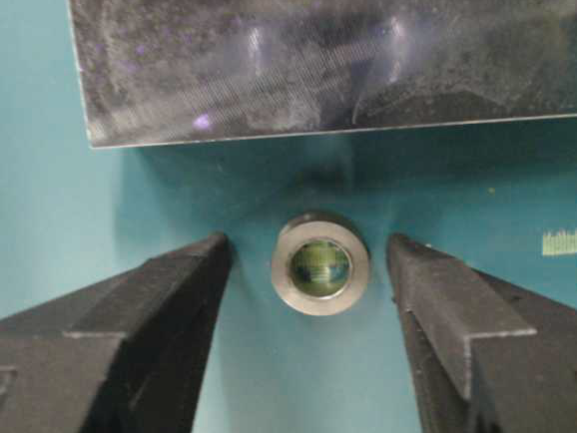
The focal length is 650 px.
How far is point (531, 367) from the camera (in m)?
0.081
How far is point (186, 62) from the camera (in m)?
0.134
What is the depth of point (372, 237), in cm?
17.0
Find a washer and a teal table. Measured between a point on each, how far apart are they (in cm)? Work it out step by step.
Washer: pixel (321, 263), depth ≈ 17.2 cm
Teal table: pixel (249, 399), depth ≈ 18.3 cm
Difference in the image plane ≈ 4.4 cm
Depth difference = 18.3 − 17.2 = 1.1 cm
Straight-line distance = √(difference in the image plane² + depth difference²) = √(4.4² + 1.1²) = 4.5 cm
